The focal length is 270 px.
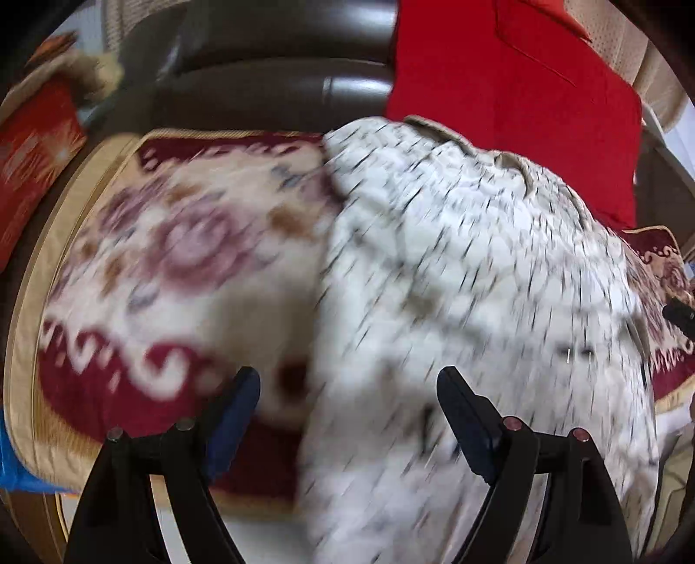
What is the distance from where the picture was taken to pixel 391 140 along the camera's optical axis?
259 millimetres

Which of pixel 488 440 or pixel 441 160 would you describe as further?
pixel 441 160

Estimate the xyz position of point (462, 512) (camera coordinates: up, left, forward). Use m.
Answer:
(-0.132, -0.071, 0.111)

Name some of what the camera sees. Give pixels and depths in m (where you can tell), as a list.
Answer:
- floral sofa cover (182, 242): 0.215 m
- red cushion (516, 100): 0.347 m
- red patterned pillow (31, 147)

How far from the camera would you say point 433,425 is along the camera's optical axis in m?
0.14

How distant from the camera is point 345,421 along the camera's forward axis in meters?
0.14

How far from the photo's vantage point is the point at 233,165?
0.30 m

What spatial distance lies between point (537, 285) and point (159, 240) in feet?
1.23

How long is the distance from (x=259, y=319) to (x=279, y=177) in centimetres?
18.7

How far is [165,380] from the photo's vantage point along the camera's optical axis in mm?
152

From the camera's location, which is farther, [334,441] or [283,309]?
[283,309]

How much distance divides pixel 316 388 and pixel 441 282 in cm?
11.8

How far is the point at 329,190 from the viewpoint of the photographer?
0.27 m

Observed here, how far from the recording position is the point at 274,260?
0.695 feet

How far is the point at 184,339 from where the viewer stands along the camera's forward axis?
0.550 feet

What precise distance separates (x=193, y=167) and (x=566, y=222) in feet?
1.78

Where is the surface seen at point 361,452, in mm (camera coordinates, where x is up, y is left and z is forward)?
(-89, -9, 134)
